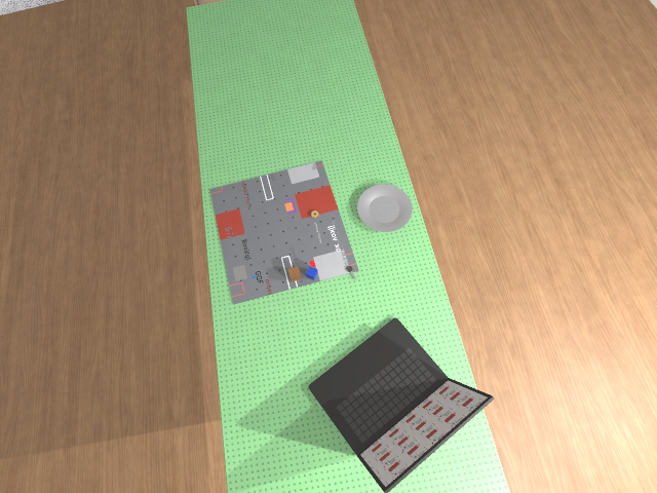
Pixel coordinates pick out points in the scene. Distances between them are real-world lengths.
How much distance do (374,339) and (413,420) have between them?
0.235m

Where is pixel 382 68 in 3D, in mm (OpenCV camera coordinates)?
(308, -1030, 2482)

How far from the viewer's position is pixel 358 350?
1.216m

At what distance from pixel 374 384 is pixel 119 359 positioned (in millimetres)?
1245

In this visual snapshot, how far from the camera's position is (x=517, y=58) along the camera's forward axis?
2502mm

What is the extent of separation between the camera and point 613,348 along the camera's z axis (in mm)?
1863

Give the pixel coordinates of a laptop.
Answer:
[394, 404]

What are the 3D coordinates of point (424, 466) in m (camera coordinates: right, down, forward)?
(0.246, 0.570, 1.114)

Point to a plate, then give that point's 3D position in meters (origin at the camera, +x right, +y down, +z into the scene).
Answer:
(384, 207), at (0.181, -0.125, 1.405)

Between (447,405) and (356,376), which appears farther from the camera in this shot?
(356,376)

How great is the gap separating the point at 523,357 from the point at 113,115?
2.449 m

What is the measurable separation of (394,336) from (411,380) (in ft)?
0.415

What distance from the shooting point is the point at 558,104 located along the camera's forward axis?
2.370m

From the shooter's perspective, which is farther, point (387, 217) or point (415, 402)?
point (387, 217)

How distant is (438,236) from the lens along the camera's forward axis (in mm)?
2064

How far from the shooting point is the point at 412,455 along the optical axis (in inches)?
38.34

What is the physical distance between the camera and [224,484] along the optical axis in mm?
1645

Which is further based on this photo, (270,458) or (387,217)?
(387,217)

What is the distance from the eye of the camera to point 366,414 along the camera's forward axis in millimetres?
1151
